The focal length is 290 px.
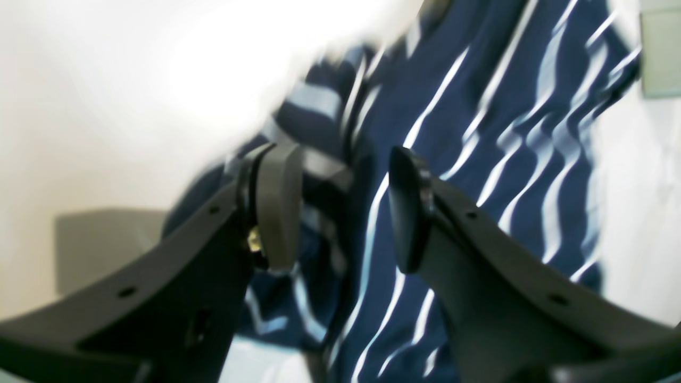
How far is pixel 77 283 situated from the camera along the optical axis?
0.121m

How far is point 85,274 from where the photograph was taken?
0.401 ft

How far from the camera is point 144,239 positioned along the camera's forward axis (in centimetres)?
13.0
